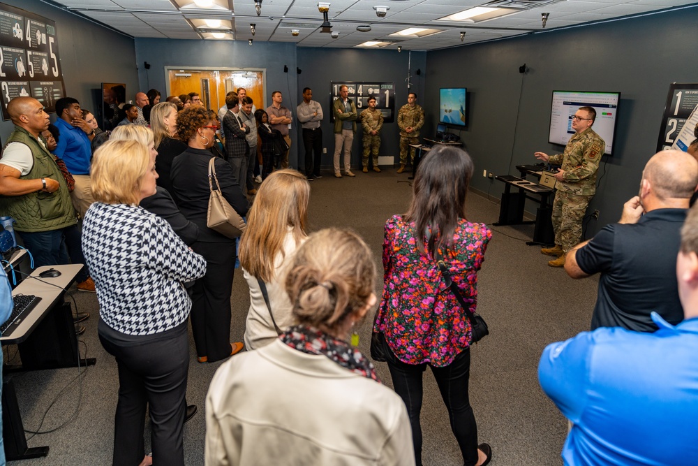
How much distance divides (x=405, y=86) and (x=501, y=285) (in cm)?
642

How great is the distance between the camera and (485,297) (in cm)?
391

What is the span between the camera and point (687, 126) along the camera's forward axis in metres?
3.26

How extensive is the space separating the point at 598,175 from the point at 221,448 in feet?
16.7

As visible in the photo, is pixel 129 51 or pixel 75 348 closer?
pixel 75 348

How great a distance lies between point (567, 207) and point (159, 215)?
13.4ft

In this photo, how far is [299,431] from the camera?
0.87 meters

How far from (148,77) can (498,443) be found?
26.9 ft

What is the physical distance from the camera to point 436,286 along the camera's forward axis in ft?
5.31

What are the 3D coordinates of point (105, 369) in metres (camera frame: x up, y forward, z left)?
(-0.84, 2.86, 1.50)

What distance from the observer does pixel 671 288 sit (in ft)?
5.09

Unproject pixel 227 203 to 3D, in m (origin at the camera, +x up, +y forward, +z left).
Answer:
(0.16, 2.48, 0.65)

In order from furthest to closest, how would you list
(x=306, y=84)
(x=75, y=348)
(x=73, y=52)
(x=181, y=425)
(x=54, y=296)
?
(x=306, y=84) > (x=73, y=52) > (x=75, y=348) > (x=54, y=296) > (x=181, y=425)

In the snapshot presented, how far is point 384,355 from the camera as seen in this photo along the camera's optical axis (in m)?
1.80

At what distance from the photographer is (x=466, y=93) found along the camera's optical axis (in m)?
7.79

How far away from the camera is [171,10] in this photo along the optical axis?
480 cm

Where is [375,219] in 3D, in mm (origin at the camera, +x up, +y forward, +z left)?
(184, 6109, -346)

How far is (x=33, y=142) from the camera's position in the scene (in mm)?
3027

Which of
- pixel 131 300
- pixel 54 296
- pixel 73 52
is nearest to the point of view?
pixel 131 300

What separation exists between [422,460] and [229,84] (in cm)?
787

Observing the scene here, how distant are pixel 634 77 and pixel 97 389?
5.30 meters

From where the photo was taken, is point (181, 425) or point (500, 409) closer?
point (181, 425)

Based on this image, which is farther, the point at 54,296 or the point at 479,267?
the point at 54,296
